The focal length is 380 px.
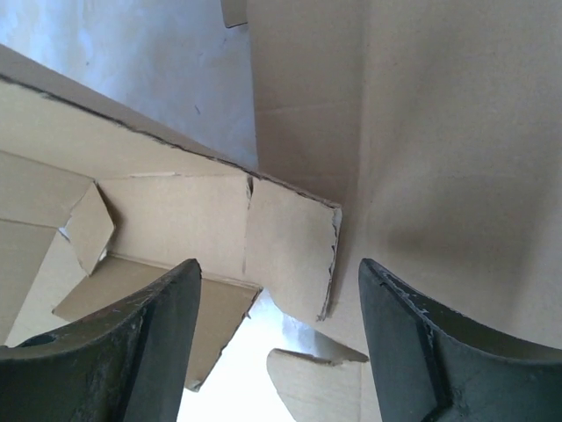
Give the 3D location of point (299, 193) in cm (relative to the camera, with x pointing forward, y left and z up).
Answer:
(17.2, -0.9, 0.8)

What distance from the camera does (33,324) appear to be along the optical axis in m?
0.335

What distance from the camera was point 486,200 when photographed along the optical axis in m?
0.130

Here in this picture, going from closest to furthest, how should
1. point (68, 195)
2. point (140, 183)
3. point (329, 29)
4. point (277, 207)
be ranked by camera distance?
point (329, 29) < point (277, 207) < point (140, 183) < point (68, 195)

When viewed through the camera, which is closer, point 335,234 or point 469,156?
point 469,156

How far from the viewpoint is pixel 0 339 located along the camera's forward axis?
13.25 inches

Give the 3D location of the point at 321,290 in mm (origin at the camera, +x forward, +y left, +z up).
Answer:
(177, -19, -37)

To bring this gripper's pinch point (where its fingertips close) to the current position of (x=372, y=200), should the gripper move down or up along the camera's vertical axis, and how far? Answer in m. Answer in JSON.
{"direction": "up", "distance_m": 0.026}

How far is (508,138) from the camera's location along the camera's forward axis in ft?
0.407

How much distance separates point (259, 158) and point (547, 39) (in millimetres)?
120

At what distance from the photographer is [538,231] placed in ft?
0.402

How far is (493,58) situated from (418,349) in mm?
99

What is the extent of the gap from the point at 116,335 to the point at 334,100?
0.122 m

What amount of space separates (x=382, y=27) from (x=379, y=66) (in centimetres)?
1.4

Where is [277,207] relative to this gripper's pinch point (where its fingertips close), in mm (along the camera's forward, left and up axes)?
(34, 1, 23)

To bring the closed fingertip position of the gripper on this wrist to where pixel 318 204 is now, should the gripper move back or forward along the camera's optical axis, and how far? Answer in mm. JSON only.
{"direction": "forward", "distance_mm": 20}

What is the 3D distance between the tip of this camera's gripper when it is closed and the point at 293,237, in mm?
33

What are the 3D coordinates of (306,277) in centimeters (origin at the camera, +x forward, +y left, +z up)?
(18.0, -1.2, -3.2)

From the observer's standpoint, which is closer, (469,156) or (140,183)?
(469,156)

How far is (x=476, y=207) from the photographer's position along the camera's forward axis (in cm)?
13.2

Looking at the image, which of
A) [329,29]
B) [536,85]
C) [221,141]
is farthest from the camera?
[221,141]

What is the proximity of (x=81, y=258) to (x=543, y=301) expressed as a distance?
0.312 meters

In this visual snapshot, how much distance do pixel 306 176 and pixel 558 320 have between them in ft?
0.355

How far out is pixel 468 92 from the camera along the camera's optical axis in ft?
0.422

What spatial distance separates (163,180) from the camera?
25.7cm

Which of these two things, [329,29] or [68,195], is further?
[68,195]

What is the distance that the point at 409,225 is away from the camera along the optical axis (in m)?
0.148
